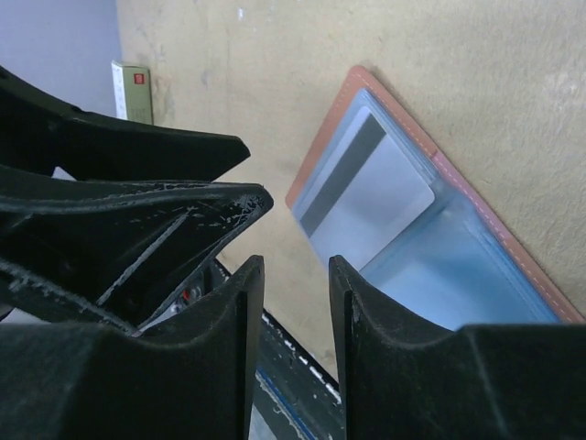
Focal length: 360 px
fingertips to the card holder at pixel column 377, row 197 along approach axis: 3.3 centimeters.
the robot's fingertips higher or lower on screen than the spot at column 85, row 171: Lower.
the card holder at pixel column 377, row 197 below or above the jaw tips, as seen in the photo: Above.
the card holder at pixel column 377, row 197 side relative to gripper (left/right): Right.
